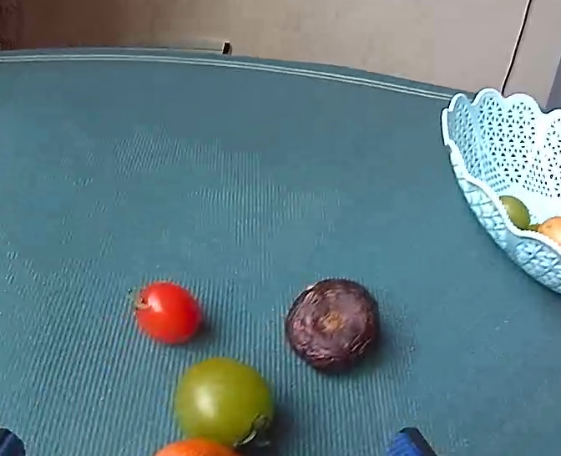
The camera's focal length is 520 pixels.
Camera distance of the point at (90,415)?
(A) 0.177 m
(B) 0.356 m
(C) 0.251 m
(D) 0.125 m
(A) 0.177 m
How far would I have to move to get from the point at (90,415) to the point at (82,433) in a straight line?
0.009 m
How much greater is the camera distance to the point at (148,81) than to the point at (106,286)?
(A) 0.043 m
(B) 0.093 m
(C) 0.437 m
(D) 0.202 m
(D) 0.202 m
Is it the case that the point at (95,132) lies farther from the camera than the point at (82,433)?
(A) Yes
(B) No
(A) Yes
In this picture, how far from the camera is the point at (538,149)?
(A) 0.276 m
(B) 0.561 m
(C) 0.394 m
(D) 0.799 m
(C) 0.394 m
